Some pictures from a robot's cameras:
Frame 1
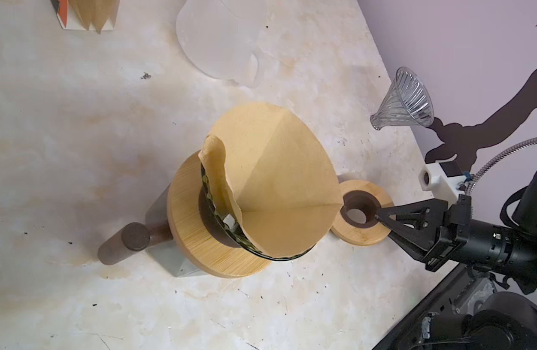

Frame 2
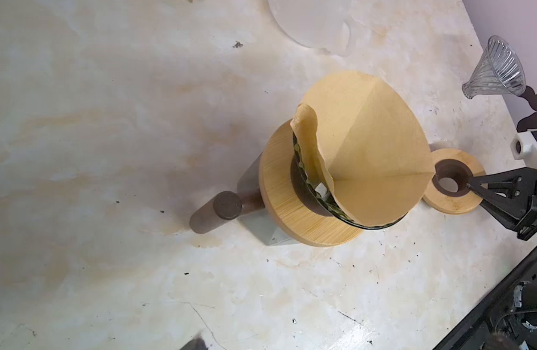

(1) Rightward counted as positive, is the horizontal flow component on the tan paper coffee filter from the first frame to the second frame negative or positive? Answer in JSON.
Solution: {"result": "positive"}
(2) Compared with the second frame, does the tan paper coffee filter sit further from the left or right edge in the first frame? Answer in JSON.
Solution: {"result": "right"}
